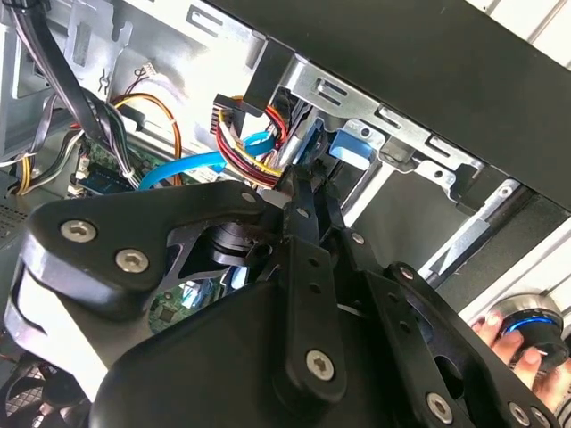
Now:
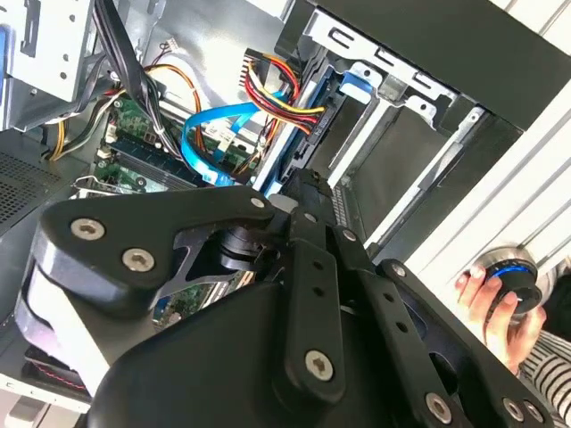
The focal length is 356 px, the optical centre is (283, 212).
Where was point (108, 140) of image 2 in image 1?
[78, 176]
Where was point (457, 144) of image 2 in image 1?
[482, 223]
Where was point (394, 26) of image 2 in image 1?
[401, 79]
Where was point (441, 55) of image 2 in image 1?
[464, 118]
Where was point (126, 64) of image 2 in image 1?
[74, 107]
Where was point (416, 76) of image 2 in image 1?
[430, 140]
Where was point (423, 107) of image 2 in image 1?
[438, 174]
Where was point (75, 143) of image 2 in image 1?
[46, 175]
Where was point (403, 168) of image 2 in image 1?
[412, 223]
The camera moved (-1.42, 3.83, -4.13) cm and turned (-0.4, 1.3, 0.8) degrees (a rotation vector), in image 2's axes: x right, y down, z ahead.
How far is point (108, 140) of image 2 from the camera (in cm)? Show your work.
Match in image 1: (78, 176)
Lens distortion: small
Without the rotation = (78, 176) rotated by (0.4, -1.3, -0.8) degrees = (66, 176)
Disparity in x = 66 - 108 = -42 px
Pixels from centre = 66 - 283 = -217 px
Depth = (focal length * move right - pixels from centre * move ahead) / disparity = (356 * (-1.42) - (-217) * (-4.13)) / (-42) = (-505.52 - 896.21) / (-42) = -1401.73 / (-42) = 33.4 cm
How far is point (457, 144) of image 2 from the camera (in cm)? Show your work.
Match in image 1: (482, 223)
Lens distortion: small
Without the rotation = (482, 223) rotated by (0.4, -1.3, -0.8) degrees = (472, 218)
Disparity in y = 218 - 144 = 74 px
Pixels from centre = 218 - 212 = 6 px
Depth = (focal length * move down - pixels from centre * move ahead) / disparity = (356 * 3.83 - 6 * (-4.13)) / 74 = (1363.48 - (-24.78)) / 74 = 1388.26 / 74 = 18.8 cm
